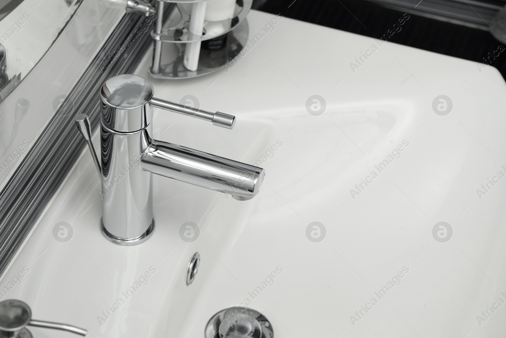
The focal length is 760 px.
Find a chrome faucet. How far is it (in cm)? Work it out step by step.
Pixel: (151, 159)
Edge pixels: (76, 122), (249, 198)
Size in pixels = sqrt((249 - 76)^2 + (198 - 122)^2) = 189 px
True size ≈ 16.0 cm
Distance = focal length * true size / size in pixels = 760 * 16.0 / 189 = 64.3 cm
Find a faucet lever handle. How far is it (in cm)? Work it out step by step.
Pixel: (196, 112)
Edge pixels: (149, 101), (234, 122)
Size in pixels = sqrt((234 - 149)^2 + (122 - 101)^2) = 88 px
True size ≈ 7.4 cm
Distance = focal length * true size / size in pixels = 760 * 7.4 / 88 = 63.9 cm
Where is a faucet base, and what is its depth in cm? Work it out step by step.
Pixel: (127, 240)
Edge pixels: (103, 236), (152, 234)
Size in pixels = sqrt((152 - 103)^2 + (236 - 234)^2) = 49 px
True size ≈ 4.6 cm
Distance = focal length * true size / size in pixels = 760 * 4.6 / 49 = 71.3 cm
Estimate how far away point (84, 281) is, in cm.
68.2
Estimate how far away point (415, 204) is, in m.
0.819
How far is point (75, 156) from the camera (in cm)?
76.1
